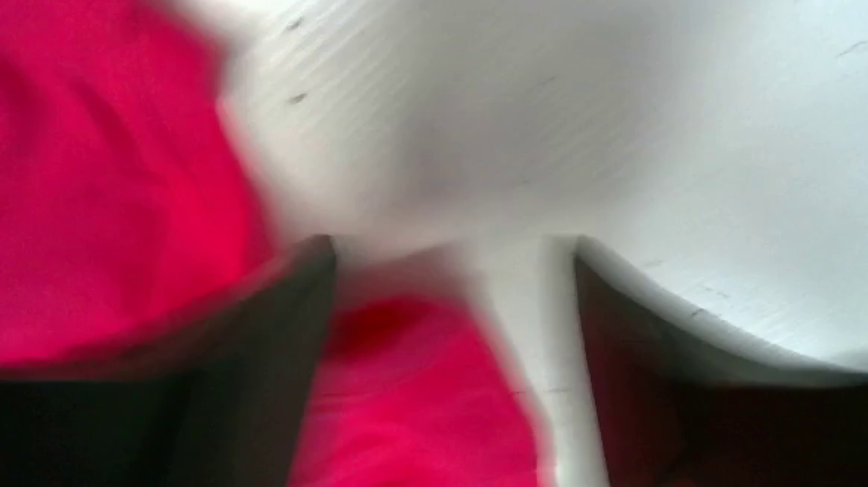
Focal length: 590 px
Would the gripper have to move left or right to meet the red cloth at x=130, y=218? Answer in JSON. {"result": "left"}
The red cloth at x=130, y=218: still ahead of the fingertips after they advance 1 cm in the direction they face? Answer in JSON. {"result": true}
